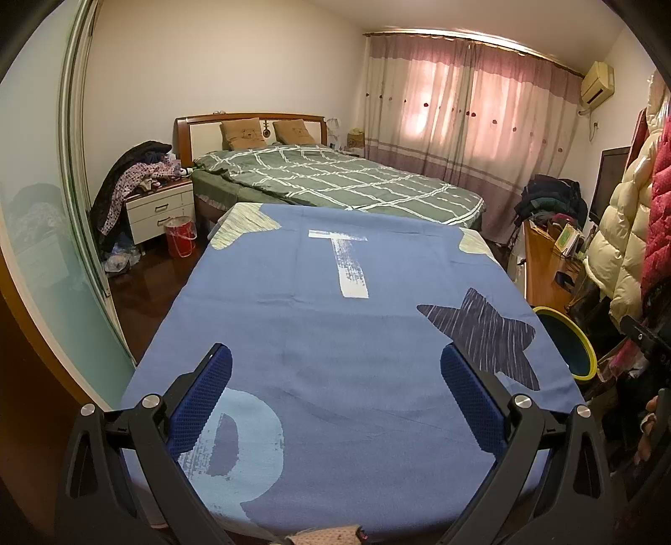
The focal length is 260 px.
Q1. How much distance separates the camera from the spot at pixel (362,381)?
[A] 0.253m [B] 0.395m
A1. A

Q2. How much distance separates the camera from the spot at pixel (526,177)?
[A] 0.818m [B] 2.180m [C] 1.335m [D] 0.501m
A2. B

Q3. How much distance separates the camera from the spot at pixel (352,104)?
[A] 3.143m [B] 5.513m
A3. A

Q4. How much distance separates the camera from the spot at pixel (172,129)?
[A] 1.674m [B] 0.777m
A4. A

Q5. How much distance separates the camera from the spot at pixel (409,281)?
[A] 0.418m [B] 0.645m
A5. A

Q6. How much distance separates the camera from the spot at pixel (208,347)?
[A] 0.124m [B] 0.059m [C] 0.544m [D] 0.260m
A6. D

